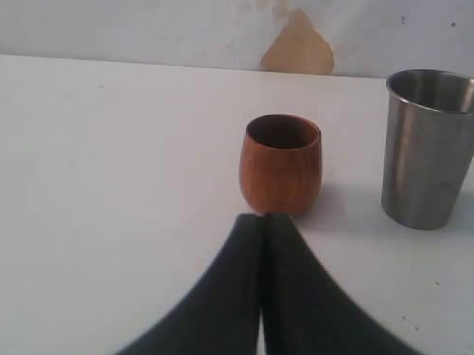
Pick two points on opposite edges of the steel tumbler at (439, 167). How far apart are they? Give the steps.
Actual size ≈ 13.4 cm
Edge pixels: (437, 229), (444, 71)
Apparent size = √((444 − 437)² + (229 − 71)²) = 158 px
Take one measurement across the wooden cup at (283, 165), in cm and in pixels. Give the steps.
Actual size ≈ 6.9 cm
Edge pixels: (239, 165), (321, 165)
Apparent size = 321 − 239 = 82 px
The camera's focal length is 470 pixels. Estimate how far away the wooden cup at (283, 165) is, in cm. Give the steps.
Depth = focal length × actual size / apparent size = 470 × 6.9 / 82 = 39.5 cm
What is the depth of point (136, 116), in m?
0.574
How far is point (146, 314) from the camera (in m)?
0.319
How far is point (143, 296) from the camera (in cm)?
33.2
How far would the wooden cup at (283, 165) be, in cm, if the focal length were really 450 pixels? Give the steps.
Depth = focal length × actual size / apparent size = 450 × 6.9 / 82 = 37.9 cm
